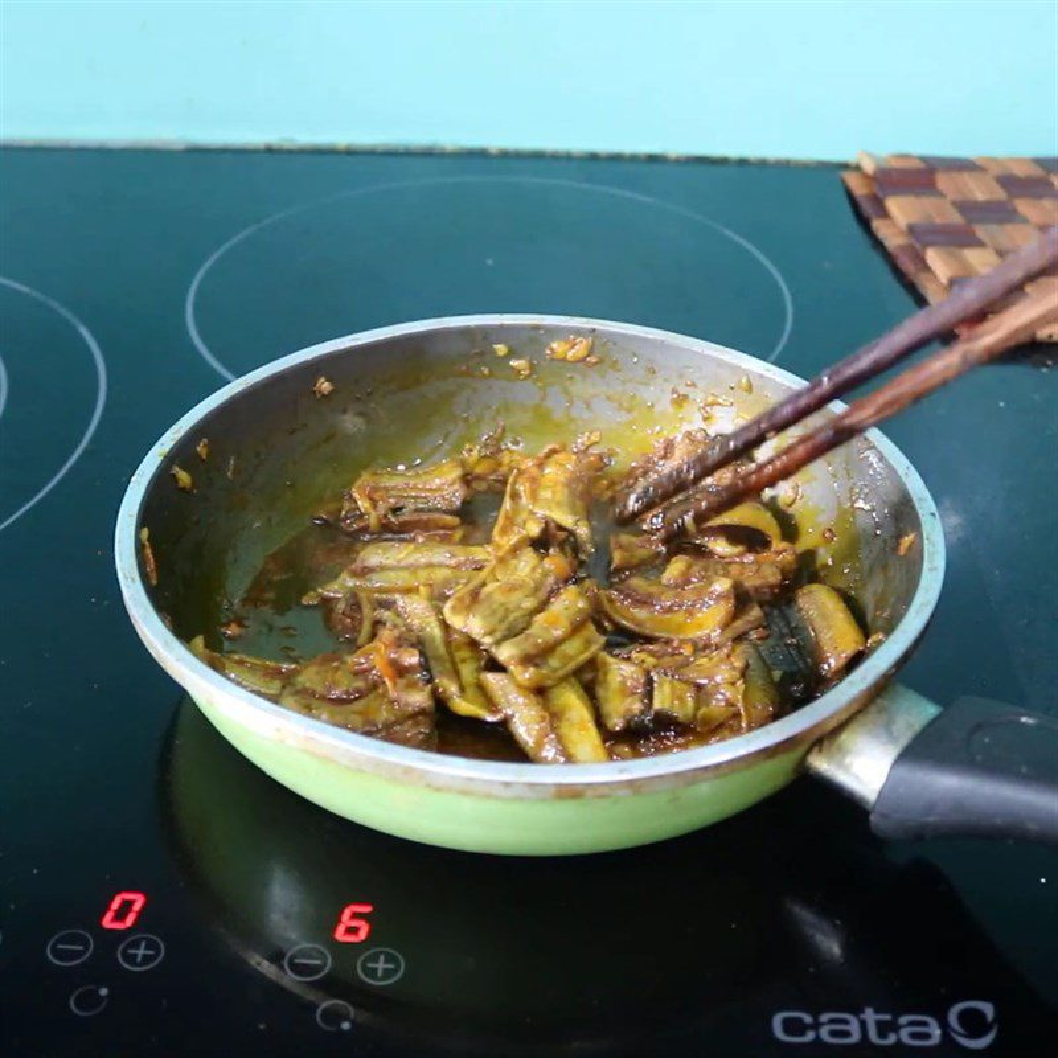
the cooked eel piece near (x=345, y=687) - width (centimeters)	2.6
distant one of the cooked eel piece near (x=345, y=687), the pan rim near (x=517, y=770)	cooked eel piece
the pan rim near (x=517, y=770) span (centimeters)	16.8
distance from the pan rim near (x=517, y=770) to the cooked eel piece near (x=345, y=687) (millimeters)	75
